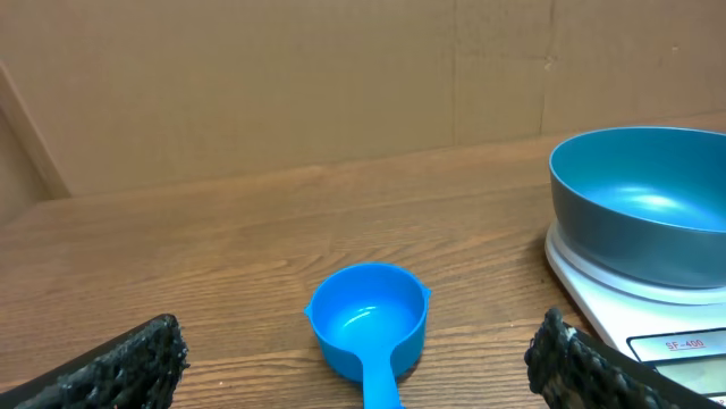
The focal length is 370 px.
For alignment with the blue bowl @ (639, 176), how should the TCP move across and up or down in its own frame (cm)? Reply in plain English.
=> Aligning the claw with the blue bowl @ (639, 176) in the tool frame takes 26.2 cm to the right and 5.7 cm down.
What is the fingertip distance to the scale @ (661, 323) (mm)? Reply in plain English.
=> The scale @ (661, 323) lies roughly 266 mm from the fingertips.
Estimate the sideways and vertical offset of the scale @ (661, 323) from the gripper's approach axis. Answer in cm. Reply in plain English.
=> To line the gripper up with the scale @ (661, 323) in its own frame, it should move 20.8 cm to the right and 11.3 cm down.
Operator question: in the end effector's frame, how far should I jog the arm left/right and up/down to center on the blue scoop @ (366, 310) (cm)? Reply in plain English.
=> The sideways and vertical offset from the gripper's axis to the blue scoop @ (366, 310) is 0.2 cm to the right and 14.6 cm down.
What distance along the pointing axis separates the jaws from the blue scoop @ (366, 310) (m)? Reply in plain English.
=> The remaining forward travel before the fingers are even with the blue scoop @ (366, 310) is 0.171 m.
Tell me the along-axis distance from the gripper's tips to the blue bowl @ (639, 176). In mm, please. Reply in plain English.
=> Along where the gripper points, the separation between its tips and the blue bowl @ (639, 176) is 254 mm.
